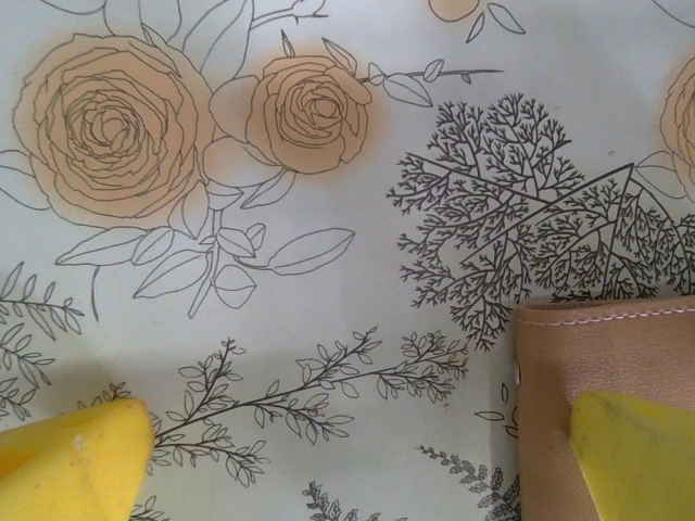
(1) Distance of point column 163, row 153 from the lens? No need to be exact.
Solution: approximately 9 centimeters
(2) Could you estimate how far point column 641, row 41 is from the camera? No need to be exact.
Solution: approximately 10 centimeters
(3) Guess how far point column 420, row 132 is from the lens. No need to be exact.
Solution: approximately 10 centimeters
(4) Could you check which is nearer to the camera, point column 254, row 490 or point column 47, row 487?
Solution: point column 47, row 487
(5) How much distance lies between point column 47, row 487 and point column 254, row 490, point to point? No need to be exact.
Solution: approximately 5 centimeters
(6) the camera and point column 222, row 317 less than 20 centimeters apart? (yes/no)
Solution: yes
